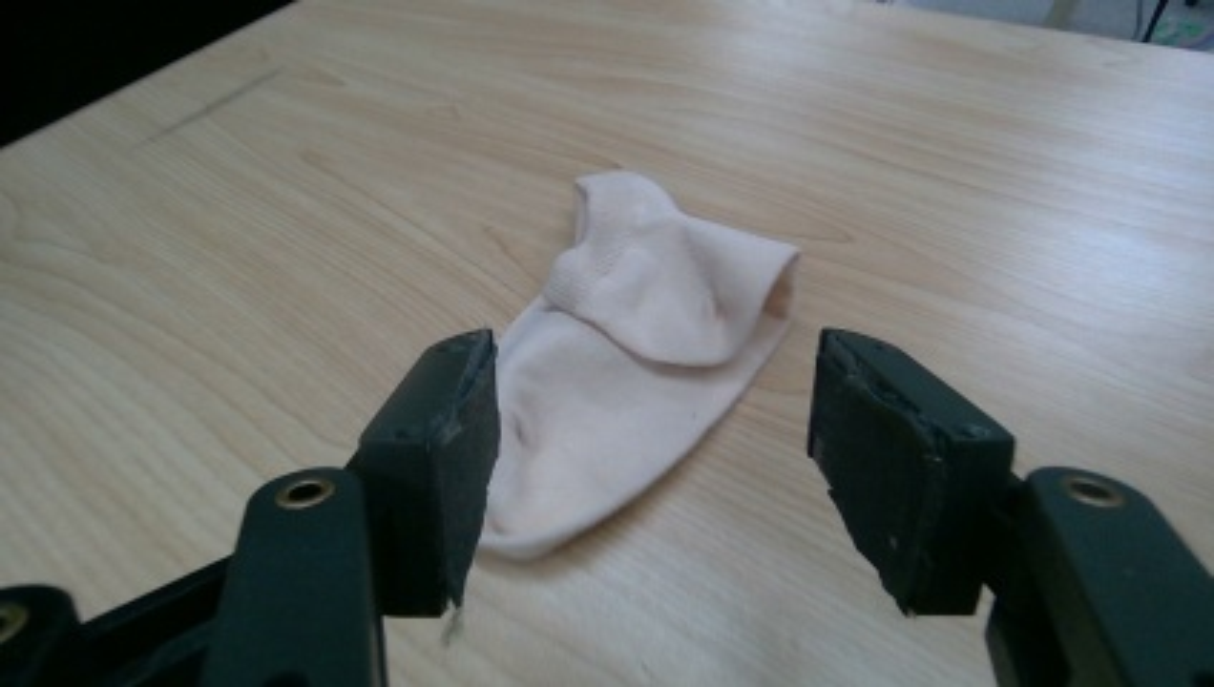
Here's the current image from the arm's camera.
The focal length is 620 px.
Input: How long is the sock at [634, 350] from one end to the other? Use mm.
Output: The estimate for the length of the sock at [634, 350] is 111 millimetres.
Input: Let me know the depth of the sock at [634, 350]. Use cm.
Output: The distance between the lens and the sock at [634, 350] is 19.3 centimetres.
